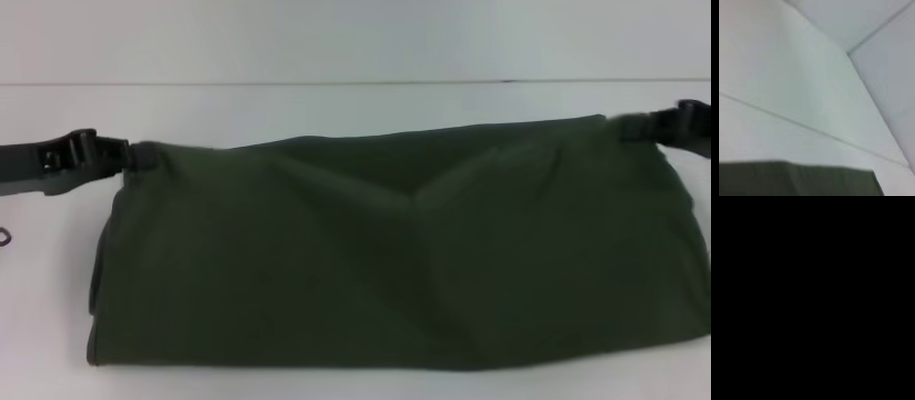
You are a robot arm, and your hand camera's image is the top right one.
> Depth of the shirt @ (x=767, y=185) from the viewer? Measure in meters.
Roughly 0.335 meters from the viewpoint.
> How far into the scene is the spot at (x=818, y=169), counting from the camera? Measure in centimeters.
That's 45.2 centimeters.
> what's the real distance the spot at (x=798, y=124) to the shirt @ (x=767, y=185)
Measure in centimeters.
~17.0 centimeters
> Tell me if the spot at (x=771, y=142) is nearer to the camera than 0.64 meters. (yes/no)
yes
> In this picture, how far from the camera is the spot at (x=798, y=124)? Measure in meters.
Roughly 0.492 meters.
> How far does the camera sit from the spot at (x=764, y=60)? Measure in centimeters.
It's roughly 54.2 centimeters from the lens.
